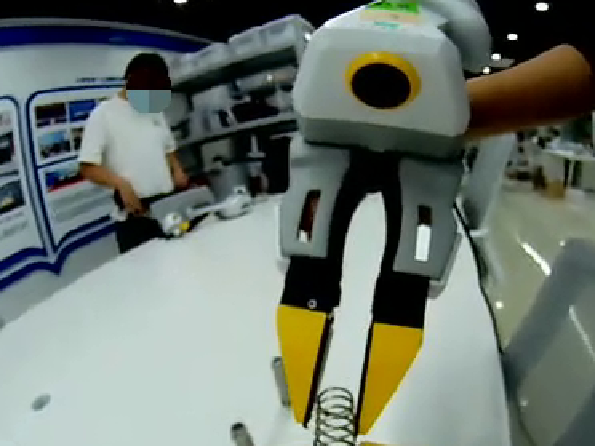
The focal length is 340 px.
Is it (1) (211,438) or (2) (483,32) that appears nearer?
(2) (483,32)

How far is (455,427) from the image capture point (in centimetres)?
24.1

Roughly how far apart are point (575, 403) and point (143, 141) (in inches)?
65.96

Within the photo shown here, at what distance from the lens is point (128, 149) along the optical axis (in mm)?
1391

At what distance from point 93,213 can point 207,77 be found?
1.45m

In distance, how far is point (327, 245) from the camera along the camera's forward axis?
0.465ft

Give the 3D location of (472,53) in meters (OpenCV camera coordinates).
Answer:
(0.072, -0.077, 0.120)

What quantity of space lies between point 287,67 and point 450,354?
2.93 m

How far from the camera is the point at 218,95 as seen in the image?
322.1 cm

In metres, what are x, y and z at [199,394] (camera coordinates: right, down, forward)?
(-0.121, 0.197, 0.353)

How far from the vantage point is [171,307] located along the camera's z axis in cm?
61.5

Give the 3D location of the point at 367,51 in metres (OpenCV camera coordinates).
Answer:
(0.024, -0.064, 0.111)

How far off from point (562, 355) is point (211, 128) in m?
2.79

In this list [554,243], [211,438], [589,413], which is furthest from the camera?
[554,243]

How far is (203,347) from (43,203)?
6.816ft

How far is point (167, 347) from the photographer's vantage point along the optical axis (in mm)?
471

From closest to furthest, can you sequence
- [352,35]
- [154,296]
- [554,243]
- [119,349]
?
[352,35] → [119,349] → [154,296] → [554,243]

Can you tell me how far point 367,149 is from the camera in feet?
0.52

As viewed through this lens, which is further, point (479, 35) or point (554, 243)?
point (554, 243)

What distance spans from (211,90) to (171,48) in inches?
24.74

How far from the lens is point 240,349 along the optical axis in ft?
1.44

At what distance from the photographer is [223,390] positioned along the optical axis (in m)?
0.35

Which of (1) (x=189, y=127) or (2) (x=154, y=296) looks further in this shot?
(1) (x=189, y=127)
